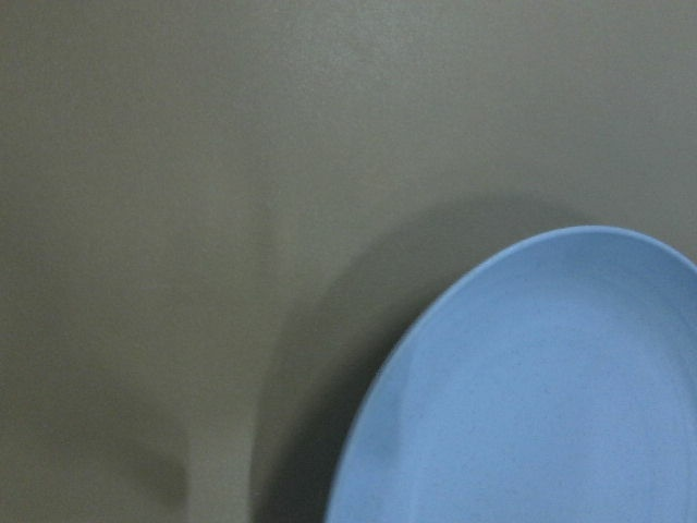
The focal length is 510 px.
distance camera the spot at (485, 343)
Tell me briefly.
I'd say 19.1cm.
Tell me how far into the scene the spot at (217, 433) sits, measured from the camera. Tell me briefly.
It's about 15.6cm away.
How far away does the spot at (145, 57) sit from the point where this was shot? Tell me briefly.
I'd say 15.2cm.
Which is farther away in this picture, the spot at (450, 186) or the spot at (247, 128)? Tell me briefly.
The spot at (450, 186), it's more distant.
the depth at the spot at (219, 81)? Tell me briefly.
The camera is 16.1cm from the spot at (219, 81).
The spot at (693, 53) — depth? Tell me briefly.
Estimated at 25.7cm.
